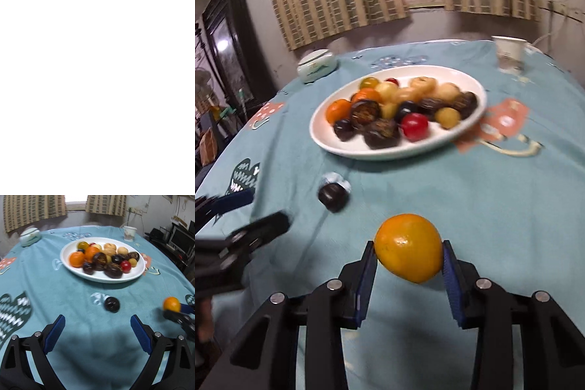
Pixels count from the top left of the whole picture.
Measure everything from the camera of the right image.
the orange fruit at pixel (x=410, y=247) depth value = 10.2 centimetres
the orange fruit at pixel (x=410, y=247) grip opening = 3.6 centimetres
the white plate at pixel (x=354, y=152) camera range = 19.2 centimetres
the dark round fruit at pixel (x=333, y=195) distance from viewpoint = 18.8 centimetres
